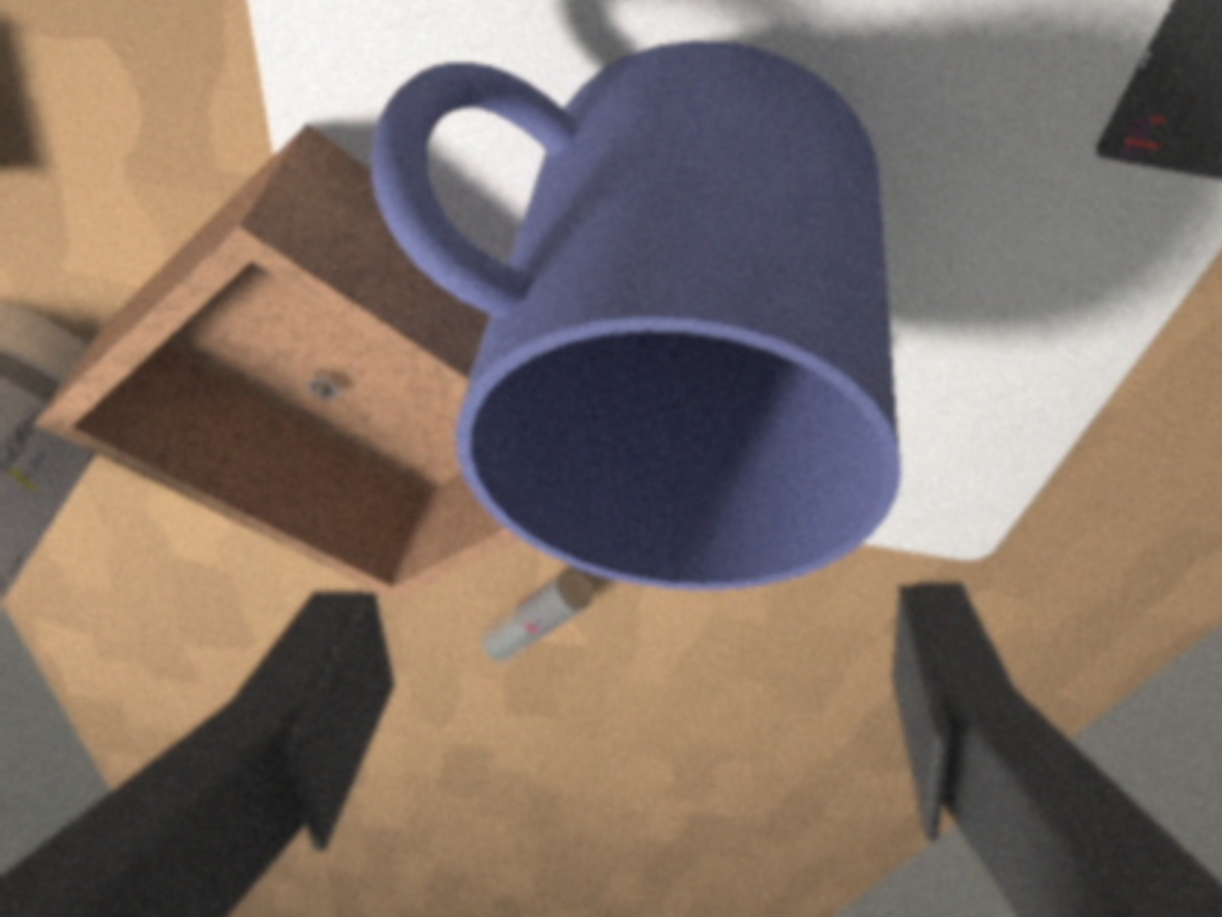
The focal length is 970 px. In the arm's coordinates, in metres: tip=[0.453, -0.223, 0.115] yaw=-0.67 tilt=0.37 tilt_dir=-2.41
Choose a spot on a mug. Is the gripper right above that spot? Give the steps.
Mug: at (669, 238)
Spot straight below the gripper: (723, 25)
Gap right in the picture ≈ -0.005 m
Gap up in the picture ≈ -0.004 m
Picture right, in the arm's axes = (cos(yaw), sin(yaw)) = (cos(-0.67), sin(-0.67)) = (0.784, -0.621)
Picture up, in the arm's axes = (-sin(yaw), cos(yaw)) = (0.621, 0.784)
Move = gap right × picture right + gap up × picture up = -0.005 × (0.784, -0.621) + (-0.004) × (0.621, 0.784) = (-0.006, 0.000) m
Goal = tip + move = (0.453, -0.223) + (-0.006, 0.000) = (0.447, -0.223) m
Length of the move = √((-0.006)² + 0.000²) = 0.006 m
Lined up (within 0.02 m)? 0.006 < 0.02, so yes
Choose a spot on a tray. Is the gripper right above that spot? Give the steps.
Tray: at (259, 358)
Spot straight below the gripper: (723, 25)
Gap right in the picture ≈ -0.153 m
Gap up in the picture ≈ -0.118 m
Picture right, in the arm's axes = (cos(yaw), sin(yaw)) = (cos(-0.67), sin(-0.67)) = (0.784, -0.621)
Picture up, in the arm's axes = (-sin(yaw), cos(yaw)) = (0.621, 0.784)
Move = gap right × picture right + gap up × picture up = -0.153 × (0.784, -0.621) + (-0.118) × (0.621, 0.784) = (-0.193, 0.003) m
Goal = tip + move = (0.453, -0.223) + (-0.193, 0.003) = (0.260, -0.220) m
Length of the move = √((-0.193)² + 0.003²) = 0.193 m
Lined up (within 0.02 m)? 0.193 ≥ 0.02, so no
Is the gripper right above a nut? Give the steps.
Nut: at (323, 382)
Spot straight below the gripper: (723, 25)
Gap right in the picture ≈ -0.131 m
Gap up in the picture ≈ -0.123 m
Picture right, in the arm's axes = (cos(yaw), sin(yaw)) = (cos(-0.67), sin(-0.67)) = (0.784, -0.621)
Picture up, in the arm's axes = (-sin(yaw), cos(yaw)) = (0.621, 0.784)
Move = gap right × picture right + gap up × picture up = -0.131 × (0.784, -0.621) + (-0.123) × (0.621, 0.784) = (-0.179, -0.015) m
Goal = tip + move = (0.453, -0.223) + (-0.179, -0.015) = (0.274, -0.238) m
Length of the move = √((-0.179)² + (-0.015)²) = 0.180 m
Lined up (within 0.02 m)? 0.180 ≥ 0.02, so no
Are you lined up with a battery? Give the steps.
Battery: at (537, 613)
Spot straight below the gripper: (723, 25)
Gap right in the picture ≈ -0.081 m
Gap up in the picture ≈ -0.255 m
Picture right, in the arm's axes = (cos(yaw), sin(yaw)) = (cos(-0.67), sin(-0.67)) = (0.784, -0.621)
Picture up, in the arm's axes = (-sin(yaw), cos(yaw)) = (0.621, 0.784)
Move = gap right × picture right + gap up × picture up = -0.081 × (0.784, -0.621) + (-0.255) × (0.621, 0.784) = (-0.222, -0.150) m
Goal = tip + move = (0.453, -0.223) + (-0.222, -0.150) = (0.231, -0.373) m
Length of the move = √((-0.222)² + (-0.150)²) = 0.268 m
Lined up (within 0.02 m)? 0.268 ≥ 0.02, so no
